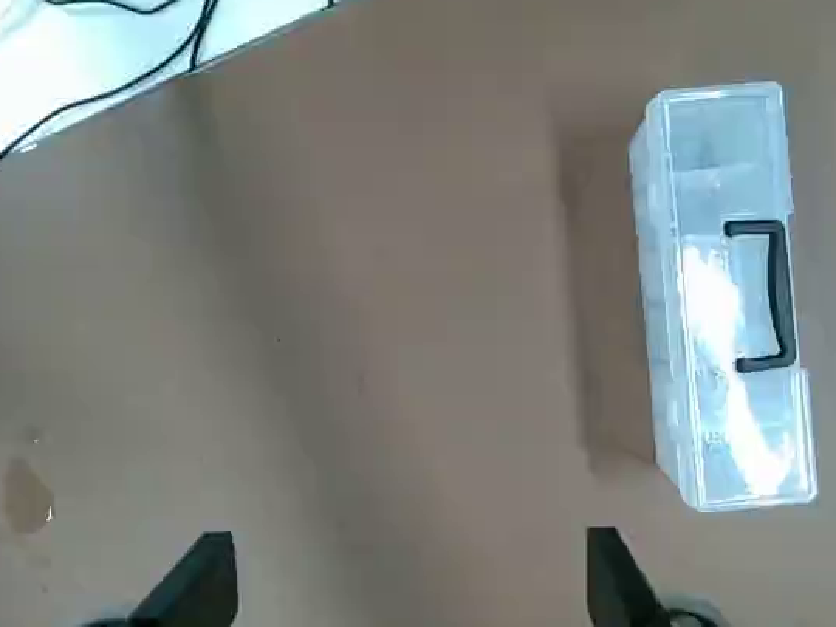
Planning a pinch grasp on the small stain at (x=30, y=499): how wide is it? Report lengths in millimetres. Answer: 56
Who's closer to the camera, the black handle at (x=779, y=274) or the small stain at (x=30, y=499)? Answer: black handle
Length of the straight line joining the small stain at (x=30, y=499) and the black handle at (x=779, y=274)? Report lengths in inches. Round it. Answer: 31
